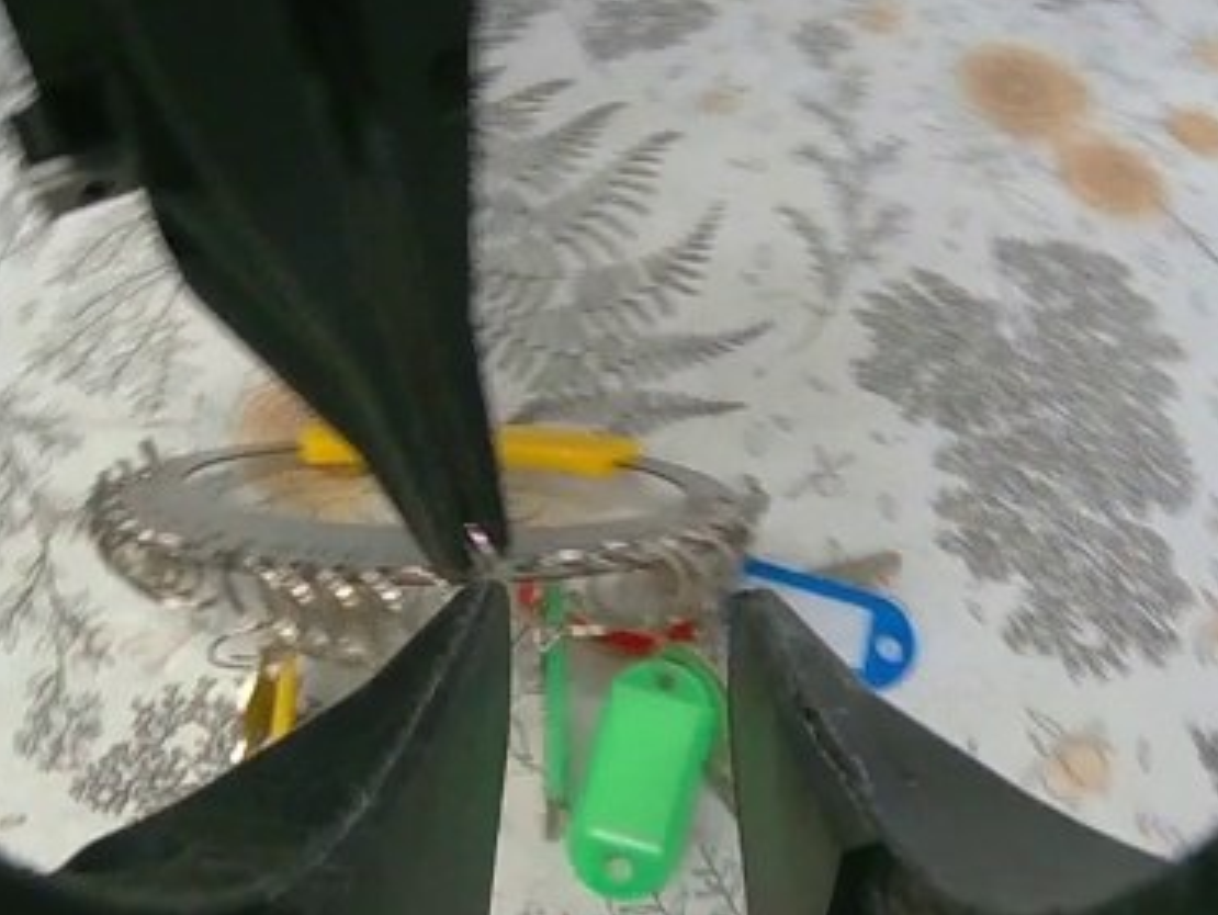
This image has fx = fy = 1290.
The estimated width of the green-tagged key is 0.8 inches.
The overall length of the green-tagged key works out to 2.1 inches.
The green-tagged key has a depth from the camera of 9.9 inches.
